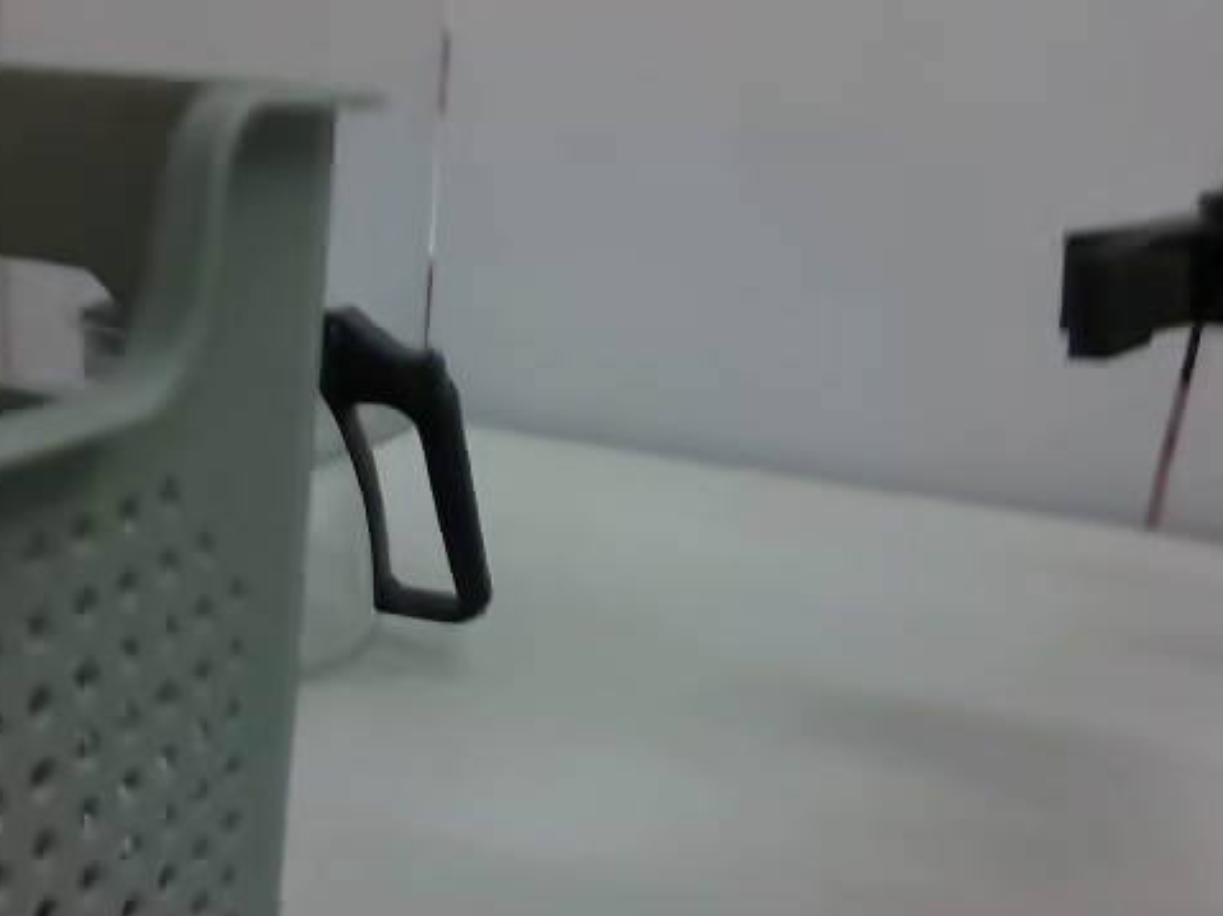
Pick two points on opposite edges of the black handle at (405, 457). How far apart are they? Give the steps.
Actual span ≈ 10.3 cm
Endpoints: (372, 323), (447, 623)
Span in pixels = √((447 − 372)² + (623 − 323)²) = 309 px
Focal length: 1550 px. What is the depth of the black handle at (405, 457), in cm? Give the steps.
Depth = focal length × actual span / span in pixels = 1550 × 10.3 / 309 = 51.7 cm
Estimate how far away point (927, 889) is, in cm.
41.3
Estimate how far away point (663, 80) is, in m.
0.801
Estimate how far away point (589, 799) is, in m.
0.450
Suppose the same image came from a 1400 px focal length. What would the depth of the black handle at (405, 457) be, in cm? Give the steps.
Depth = focal length × actual span / span in pixels = 1400 × 10.3 / 309 = 46.7 cm
